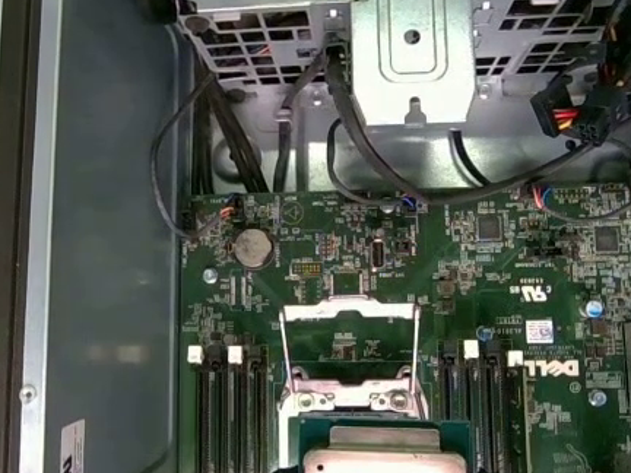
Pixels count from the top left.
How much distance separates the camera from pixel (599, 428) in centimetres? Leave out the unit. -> 28.5
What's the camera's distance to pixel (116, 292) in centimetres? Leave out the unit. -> 22.8
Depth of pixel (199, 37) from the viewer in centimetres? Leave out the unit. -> 26.3
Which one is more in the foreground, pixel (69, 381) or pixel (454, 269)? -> pixel (69, 381)
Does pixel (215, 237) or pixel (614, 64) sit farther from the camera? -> pixel (215, 237)
